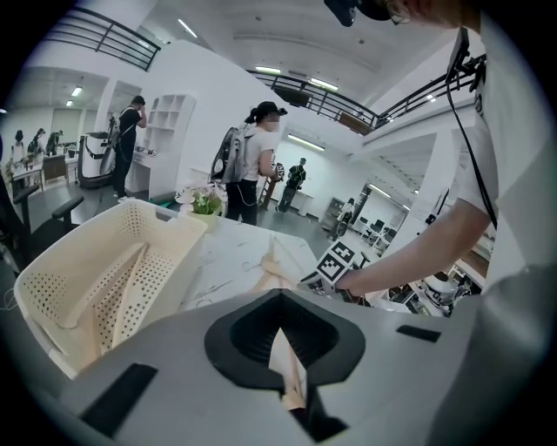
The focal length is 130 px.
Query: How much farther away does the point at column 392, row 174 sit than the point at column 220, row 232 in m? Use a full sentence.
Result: The distance from the camera to the point at column 392, row 174 exceeds that to the point at column 220, row 232 by 2.35m.
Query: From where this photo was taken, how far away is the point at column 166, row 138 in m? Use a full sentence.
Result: The z-distance from the camera to the point at column 166, row 138 is 1.66m.
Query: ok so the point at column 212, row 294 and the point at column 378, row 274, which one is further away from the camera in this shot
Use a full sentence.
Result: Between the point at column 212, row 294 and the point at column 378, row 274, the greater distance from the camera belongs to the point at column 212, row 294.
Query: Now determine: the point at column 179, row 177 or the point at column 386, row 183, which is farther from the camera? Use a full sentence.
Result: Comparing the point at column 179, row 177 with the point at column 386, row 183, the object at greater depth is the point at column 386, row 183.
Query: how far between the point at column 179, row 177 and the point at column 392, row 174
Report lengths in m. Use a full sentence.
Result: The point at column 392, row 174 lies at a distance from the point at column 179, row 177 of about 5.19m.
